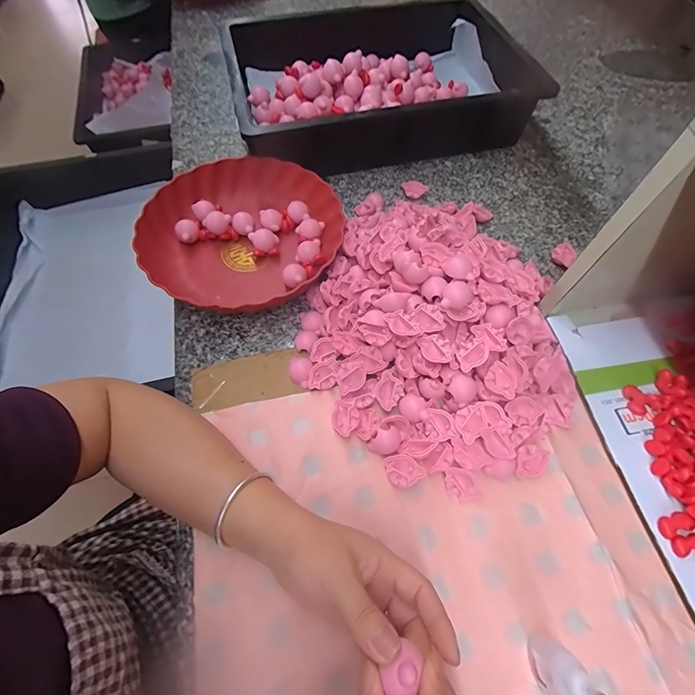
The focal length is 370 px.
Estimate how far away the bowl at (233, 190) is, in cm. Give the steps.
Opposite edges: (133, 237), (342, 236)
True size ≈ 26.7 cm
Apparent size = sqrt((342 - 133)^2 + (237 - 236)^2) = 209 px
Depth = focal length * true size / apparent size = 370 * 26.7 / 209 = 47.3 cm
